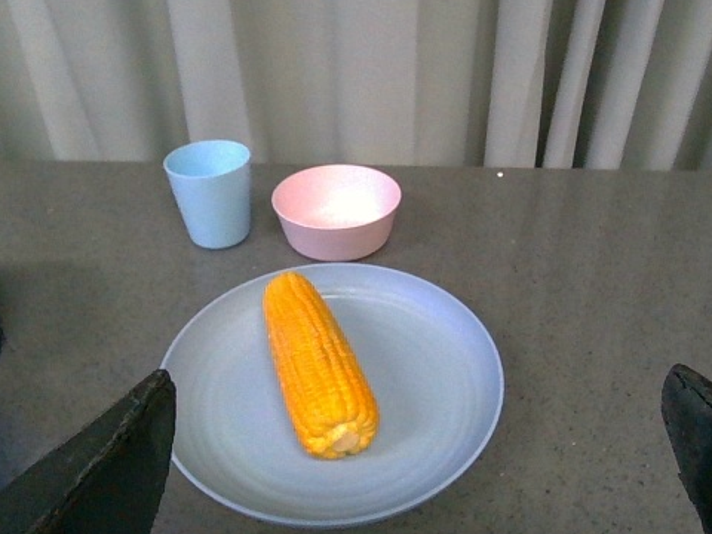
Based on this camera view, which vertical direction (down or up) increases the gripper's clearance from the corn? up
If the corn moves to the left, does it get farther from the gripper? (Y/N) Y
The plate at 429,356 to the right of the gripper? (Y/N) Y
